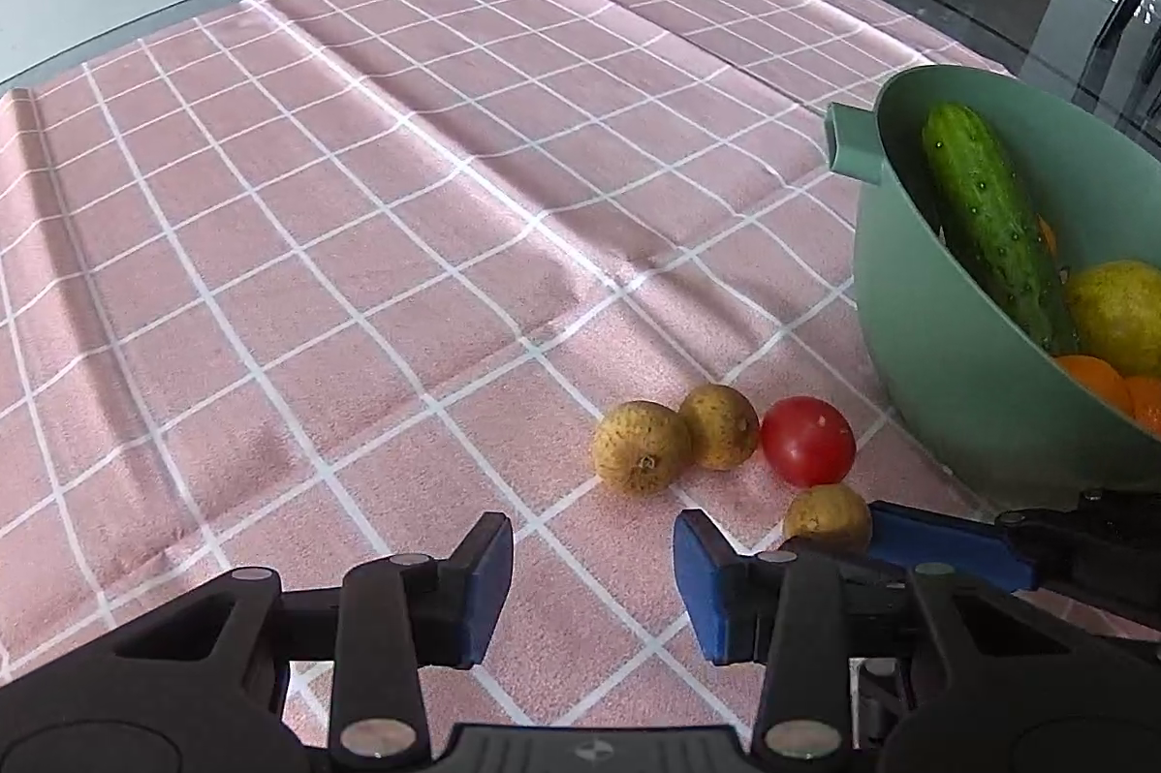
Q: If things can only be pushed leftward in the camera's view, which of the small yellow-brown round fruit located at <640, 450> or the yellow-green fruit located at <823, 511> should be pushed to widen the gap between them?
A: the small yellow-brown round fruit
Q: If the cucumber slid into the small yellow-brown round fruit located at <640, 450>, which way would the small yellow-brown round fruit located at <640, 450> get knocked from the camera's view, right or left?
A: left
Q: Which side of the red cherry tomato located at <807, 442>, right or left from the camera's view, is farther from the cucumber for a hand to reach in?
A: left
